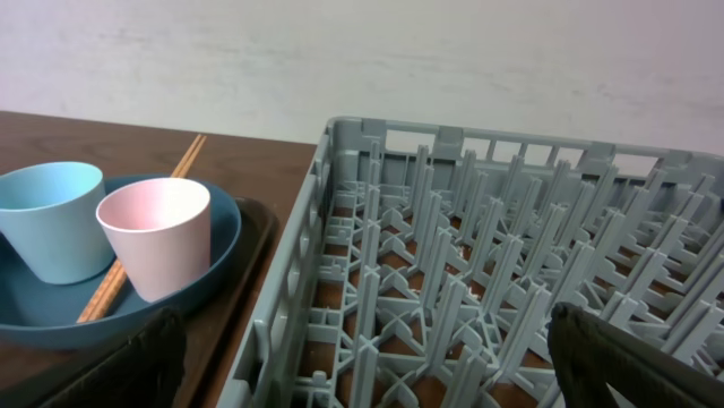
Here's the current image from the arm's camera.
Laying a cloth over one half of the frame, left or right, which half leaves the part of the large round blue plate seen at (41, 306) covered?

left

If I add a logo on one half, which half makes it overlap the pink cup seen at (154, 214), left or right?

left

